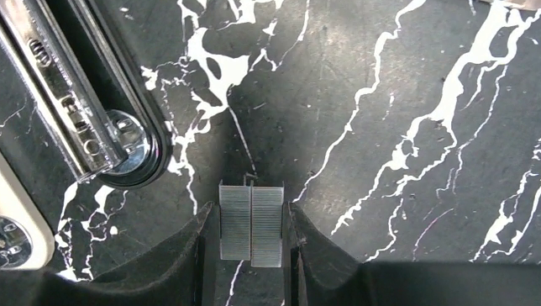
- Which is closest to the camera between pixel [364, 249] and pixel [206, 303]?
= pixel [206, 303]
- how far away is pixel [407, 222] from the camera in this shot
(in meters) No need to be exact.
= 0.18
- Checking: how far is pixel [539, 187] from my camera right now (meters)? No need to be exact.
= 0.18
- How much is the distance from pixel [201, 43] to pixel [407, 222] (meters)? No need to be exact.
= 0.13
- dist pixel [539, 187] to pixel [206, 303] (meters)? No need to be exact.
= 0.17
